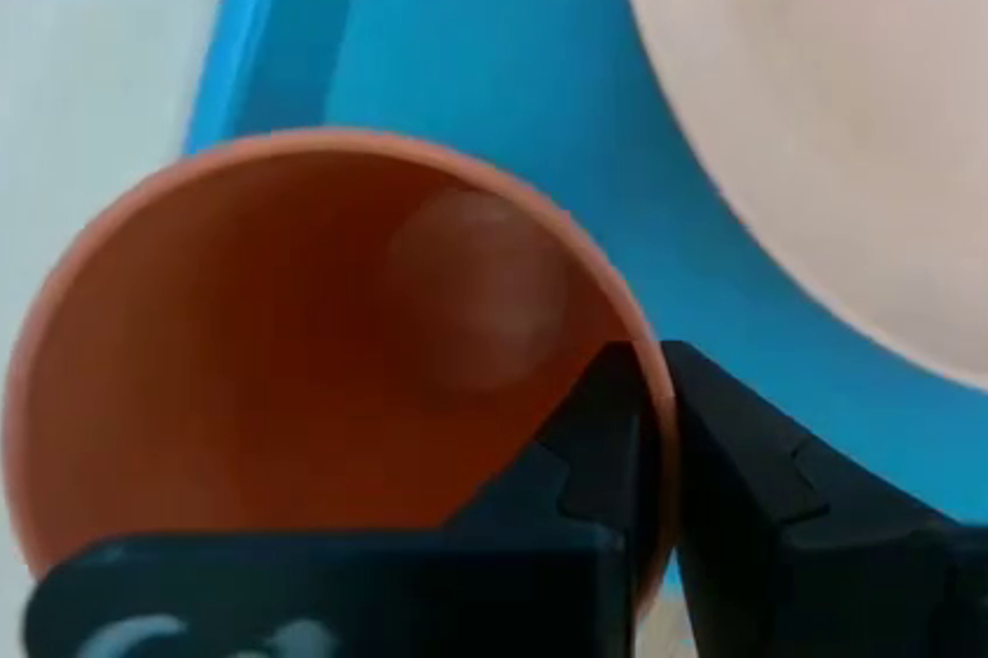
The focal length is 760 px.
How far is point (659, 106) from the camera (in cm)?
19.0
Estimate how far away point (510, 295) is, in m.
0.157
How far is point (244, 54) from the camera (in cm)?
15.9
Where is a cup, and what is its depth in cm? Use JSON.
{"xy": [328, 311], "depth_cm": 14.3}
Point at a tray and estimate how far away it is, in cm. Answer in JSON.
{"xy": [426, 17], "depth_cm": 18.3}
